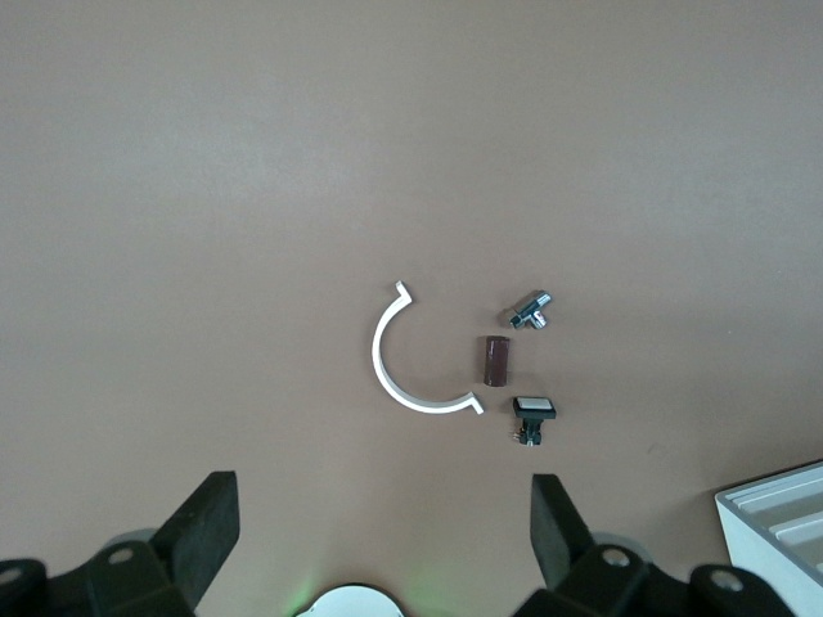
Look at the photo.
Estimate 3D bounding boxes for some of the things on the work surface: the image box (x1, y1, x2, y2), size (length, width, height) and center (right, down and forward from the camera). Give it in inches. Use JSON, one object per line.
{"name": "dark brown cylinder", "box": [484, 335, 509, 387], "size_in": [2.4, 1.1, 1.0], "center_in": [4.2, 2.5, 25.2]}
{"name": "white curved plastic piece", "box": [372, 282, 484, 414], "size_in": [7.6, 3.6, 0.8], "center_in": [0.1, 2.8, 25.3]}

